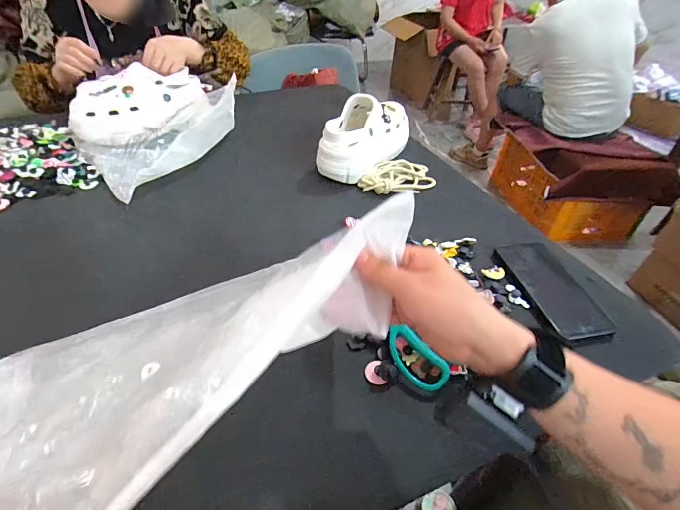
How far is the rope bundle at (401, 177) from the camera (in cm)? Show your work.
Edge pixels: (357, 186), (436, 180)
Actual size ~ 14.3 cm
Size in pixels = sqrt((436 - 357)**2 + (186 - 180)**2) = 79 px
Focal length ~ 380 px
Depth = focal length * actual size / size in pixels = 380 * 14.3 / 79 = 68.8 cm
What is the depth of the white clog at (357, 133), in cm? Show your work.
Edge pixels: (319, 139), (408, 138)
Actual size ~ 16.6 cm
Size in pixels = sqrt((408 - 319)**2 + (139 - 138)**2) = 89 px
Depth = focal length * actual size / size in pixels = 380 * 16.6 / 89 = 70.9 cm
